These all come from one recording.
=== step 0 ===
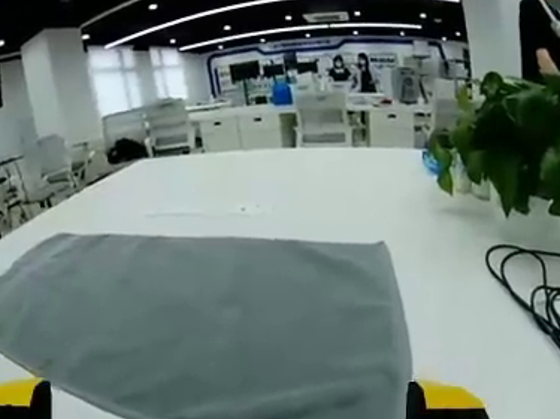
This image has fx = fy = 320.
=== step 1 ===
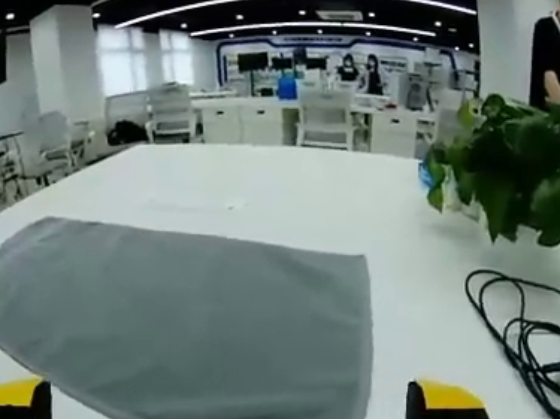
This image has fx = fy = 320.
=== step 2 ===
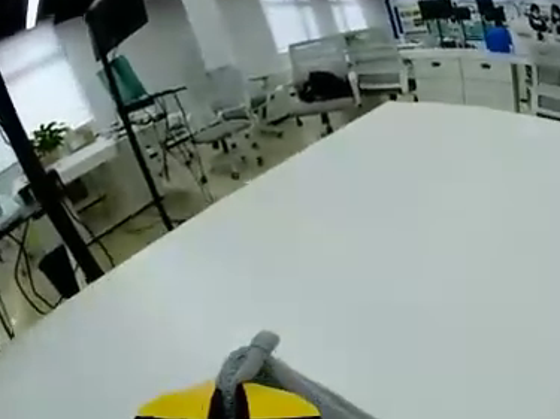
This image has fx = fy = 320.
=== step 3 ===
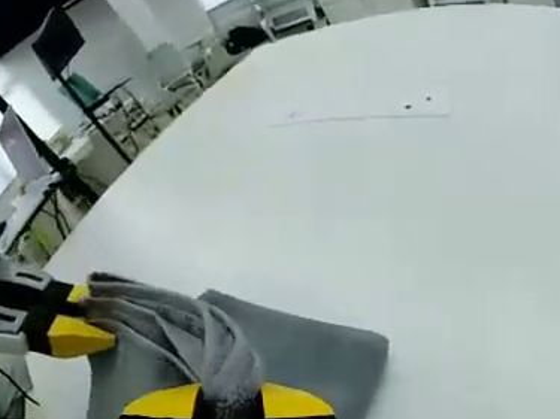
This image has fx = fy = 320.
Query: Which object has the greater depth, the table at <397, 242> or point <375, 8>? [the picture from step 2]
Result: Of the table at <397, 242> and point <375, 8>, the more remote from the camera is point <375, 8>.
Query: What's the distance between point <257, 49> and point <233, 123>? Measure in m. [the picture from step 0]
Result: Taking depth into account, point <257, 49> and point <233, 123> are 4.26 m apart.
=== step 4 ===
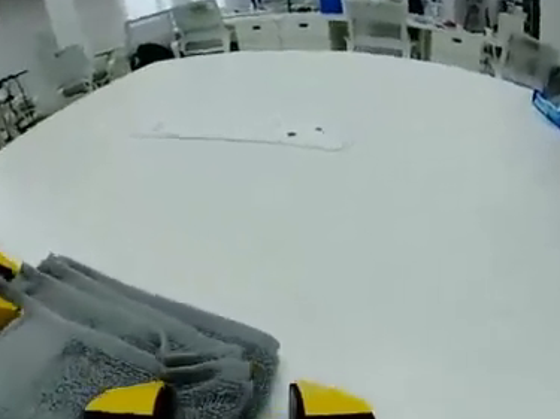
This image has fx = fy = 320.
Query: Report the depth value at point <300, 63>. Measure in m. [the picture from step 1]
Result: In camera coordinates, point <300, 63> has a depth of 5.70 m.
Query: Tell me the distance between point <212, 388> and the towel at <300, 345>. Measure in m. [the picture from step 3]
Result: Point <212, 388> and the towel at <300, 345> sit about 0.13 m from each other.
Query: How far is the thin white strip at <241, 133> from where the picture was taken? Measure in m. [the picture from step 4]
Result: Along the camera's viewing axis, the thin white strip at <241, 133> is 0.37 m out.
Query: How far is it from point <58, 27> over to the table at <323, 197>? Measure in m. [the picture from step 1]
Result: Straight-line distance, point <58, 27> to the table at <323, 197>: 4.78 m.
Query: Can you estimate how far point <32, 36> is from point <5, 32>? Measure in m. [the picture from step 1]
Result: The real-world distance between point <5, 32> and point <32, 36> is approximately 3.29 m.
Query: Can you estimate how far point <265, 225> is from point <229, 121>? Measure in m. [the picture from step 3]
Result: As the crow flies, point <229, 121> to point <265, 225> is 0.36 m.
